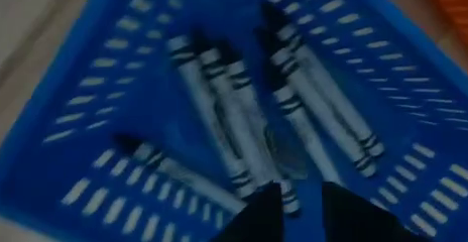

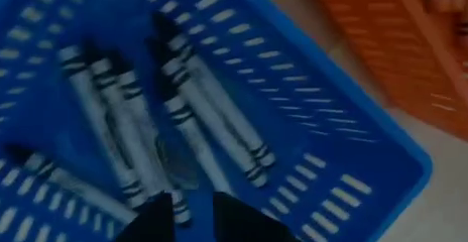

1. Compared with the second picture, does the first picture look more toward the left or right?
left
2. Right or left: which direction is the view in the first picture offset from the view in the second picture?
left
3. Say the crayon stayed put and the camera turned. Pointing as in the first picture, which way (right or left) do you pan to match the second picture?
right
